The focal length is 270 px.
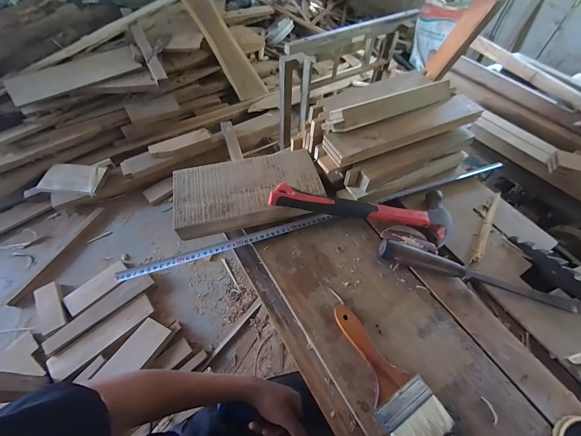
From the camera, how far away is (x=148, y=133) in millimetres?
1808

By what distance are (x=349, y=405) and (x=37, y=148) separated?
212.2 cm

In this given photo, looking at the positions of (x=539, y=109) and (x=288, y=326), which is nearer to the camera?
(x=288, y=326)

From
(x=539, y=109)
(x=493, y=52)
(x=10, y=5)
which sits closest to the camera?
(x=539, y=109)

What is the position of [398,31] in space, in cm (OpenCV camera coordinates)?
(55.3, -95.8, 136.7)

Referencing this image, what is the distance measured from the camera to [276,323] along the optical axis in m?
0.41

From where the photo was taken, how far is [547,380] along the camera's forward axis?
14.24 inches

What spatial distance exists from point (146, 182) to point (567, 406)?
1.82 metres

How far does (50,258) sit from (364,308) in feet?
5.59

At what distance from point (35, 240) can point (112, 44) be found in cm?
141.6

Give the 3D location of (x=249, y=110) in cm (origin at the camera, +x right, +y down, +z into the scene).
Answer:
(-30.0, -79.3, 196.0)

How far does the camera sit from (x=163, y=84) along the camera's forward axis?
1.80 meters

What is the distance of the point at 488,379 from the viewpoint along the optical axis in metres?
0.36

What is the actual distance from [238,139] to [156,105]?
0.62 metres

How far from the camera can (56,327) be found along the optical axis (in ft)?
3.84

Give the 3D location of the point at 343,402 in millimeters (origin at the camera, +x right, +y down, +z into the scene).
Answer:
(71, 246, 356)

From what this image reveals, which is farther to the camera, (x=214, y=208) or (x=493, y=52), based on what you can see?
(x=493, y=52)

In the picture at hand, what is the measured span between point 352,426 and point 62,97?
213.3 cm

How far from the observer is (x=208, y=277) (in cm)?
136.3

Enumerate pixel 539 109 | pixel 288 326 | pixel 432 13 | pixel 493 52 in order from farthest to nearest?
1. pixel 432 13
2. pixel 493 52
3. pixel 539 109
4. pixel 288 326

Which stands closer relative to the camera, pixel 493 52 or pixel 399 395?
pixel 399 395

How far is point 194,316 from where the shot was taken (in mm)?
1246

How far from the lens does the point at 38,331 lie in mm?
1193
